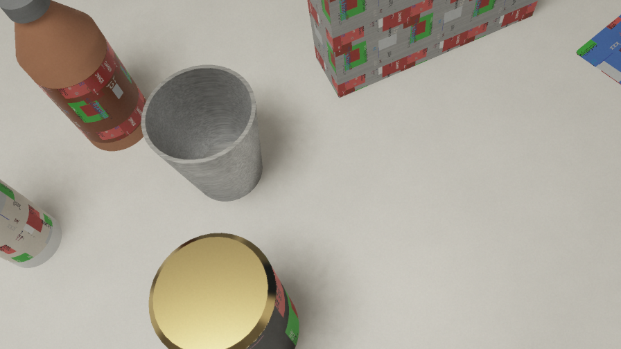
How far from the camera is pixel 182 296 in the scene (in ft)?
1.013

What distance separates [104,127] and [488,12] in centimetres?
34.1

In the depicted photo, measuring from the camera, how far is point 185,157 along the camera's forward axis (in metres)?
0.447

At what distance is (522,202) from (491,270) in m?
0.062

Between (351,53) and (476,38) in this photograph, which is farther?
(476,38)

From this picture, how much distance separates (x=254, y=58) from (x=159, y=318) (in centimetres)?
29.0

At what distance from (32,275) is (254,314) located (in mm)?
243

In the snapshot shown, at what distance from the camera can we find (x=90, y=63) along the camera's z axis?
0.402 metres

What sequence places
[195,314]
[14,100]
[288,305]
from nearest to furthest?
1. [195,314]
2. [288,305]
3. [14,100]

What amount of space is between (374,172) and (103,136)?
23.2cm

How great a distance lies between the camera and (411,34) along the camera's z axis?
455 mm

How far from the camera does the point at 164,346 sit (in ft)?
1.336

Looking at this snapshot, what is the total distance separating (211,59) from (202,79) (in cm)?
11.9

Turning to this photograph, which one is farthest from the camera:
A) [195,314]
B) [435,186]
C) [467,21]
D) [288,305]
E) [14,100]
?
[14,100]

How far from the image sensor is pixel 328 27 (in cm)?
41.5

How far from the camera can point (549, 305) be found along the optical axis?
39.1 cm

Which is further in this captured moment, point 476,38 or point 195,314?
point 476,38

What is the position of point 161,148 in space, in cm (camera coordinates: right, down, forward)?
(-10.9, -1.9, 39.8)

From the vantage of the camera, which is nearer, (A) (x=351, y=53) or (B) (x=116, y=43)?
(A) (x=351, y=53)

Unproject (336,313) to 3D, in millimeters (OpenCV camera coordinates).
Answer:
(19, 103, 404)

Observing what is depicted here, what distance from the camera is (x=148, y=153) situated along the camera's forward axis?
48.6cm

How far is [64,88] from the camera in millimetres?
406

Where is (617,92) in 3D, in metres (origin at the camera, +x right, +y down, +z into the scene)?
(0.259, -0.069, 0.462)
